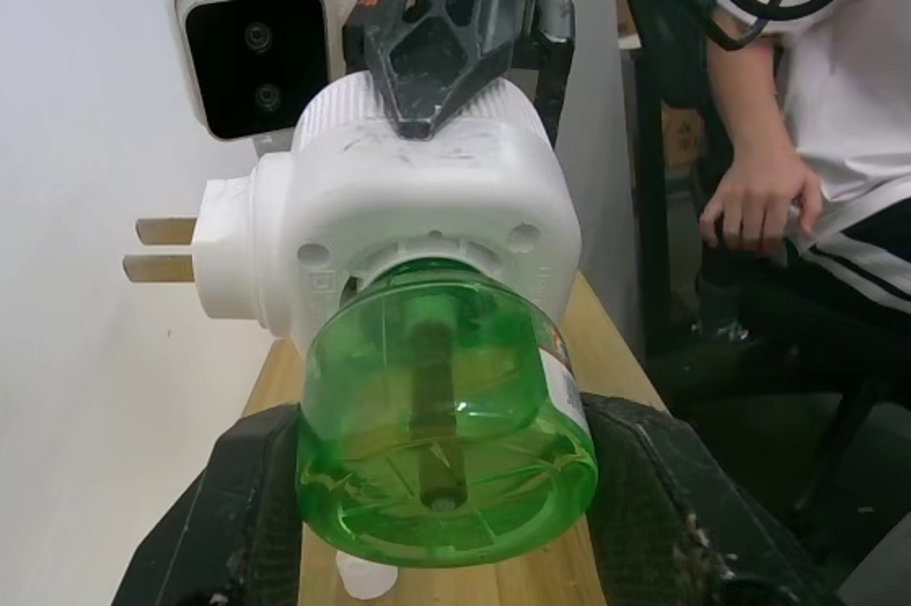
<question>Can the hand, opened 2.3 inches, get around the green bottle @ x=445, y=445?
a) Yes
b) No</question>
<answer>a</answer>
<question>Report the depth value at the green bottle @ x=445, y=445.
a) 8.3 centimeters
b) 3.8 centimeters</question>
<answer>a</answer>
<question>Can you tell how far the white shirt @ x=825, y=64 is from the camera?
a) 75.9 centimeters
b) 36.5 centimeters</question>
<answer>a</answer>
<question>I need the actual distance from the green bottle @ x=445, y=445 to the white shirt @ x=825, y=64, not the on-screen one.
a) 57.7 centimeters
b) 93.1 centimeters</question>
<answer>b</answer>
